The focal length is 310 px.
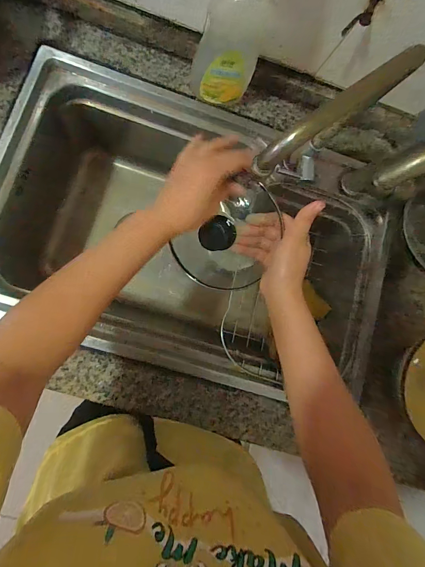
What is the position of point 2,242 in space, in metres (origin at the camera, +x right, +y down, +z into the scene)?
(-0.355, -0.072, 0.498)

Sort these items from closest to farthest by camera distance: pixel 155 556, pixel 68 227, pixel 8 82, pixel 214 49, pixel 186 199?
pixel 155 556 → pixel 186 199 → pixel 214 49 → pixel 8 82 → pixel 68 227

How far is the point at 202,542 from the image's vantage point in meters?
0.27

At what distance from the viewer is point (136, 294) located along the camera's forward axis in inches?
27.91

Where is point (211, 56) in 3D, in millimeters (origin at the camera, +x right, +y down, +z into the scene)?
(-2, -337, 424)

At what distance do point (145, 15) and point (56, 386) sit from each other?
1.984 ft

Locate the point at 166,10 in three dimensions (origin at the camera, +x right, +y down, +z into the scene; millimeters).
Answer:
(-73, -431, 437)

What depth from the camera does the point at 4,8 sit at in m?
0.40

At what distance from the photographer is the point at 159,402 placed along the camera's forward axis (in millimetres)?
509

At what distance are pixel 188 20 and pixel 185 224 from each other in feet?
1.20

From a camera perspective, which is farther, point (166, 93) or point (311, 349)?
point (166, 93)

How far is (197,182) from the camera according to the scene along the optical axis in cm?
32.2

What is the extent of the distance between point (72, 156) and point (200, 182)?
0.45 meters

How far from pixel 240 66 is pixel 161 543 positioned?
556 mm

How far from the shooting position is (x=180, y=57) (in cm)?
51.2

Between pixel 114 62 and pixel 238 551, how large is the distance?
0.66 meters

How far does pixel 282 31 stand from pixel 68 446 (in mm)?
685

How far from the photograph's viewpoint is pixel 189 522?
0.939 feet

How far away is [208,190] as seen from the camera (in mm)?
328

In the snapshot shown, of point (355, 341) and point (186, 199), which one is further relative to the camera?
point (355, 341)

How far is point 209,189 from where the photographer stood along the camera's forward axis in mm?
328

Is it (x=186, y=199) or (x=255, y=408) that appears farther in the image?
(x=255, y=408)

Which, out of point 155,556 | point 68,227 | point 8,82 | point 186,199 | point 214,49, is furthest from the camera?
point 68,227
